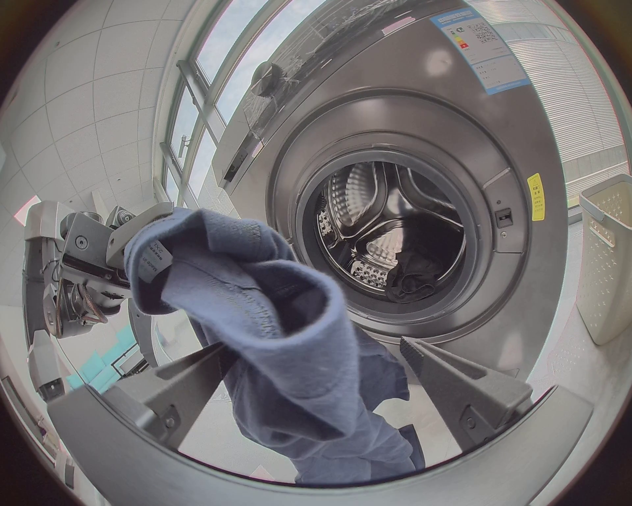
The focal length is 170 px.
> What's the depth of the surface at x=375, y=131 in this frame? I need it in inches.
7.0 inches
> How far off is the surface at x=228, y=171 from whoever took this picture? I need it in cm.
34.6 centimetres
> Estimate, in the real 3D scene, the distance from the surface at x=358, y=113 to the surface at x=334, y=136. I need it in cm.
4.6 centimetres
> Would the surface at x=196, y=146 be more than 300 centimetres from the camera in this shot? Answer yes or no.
no
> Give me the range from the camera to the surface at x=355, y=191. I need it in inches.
20.8 inches
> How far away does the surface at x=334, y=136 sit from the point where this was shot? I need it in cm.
20.7 centimetres
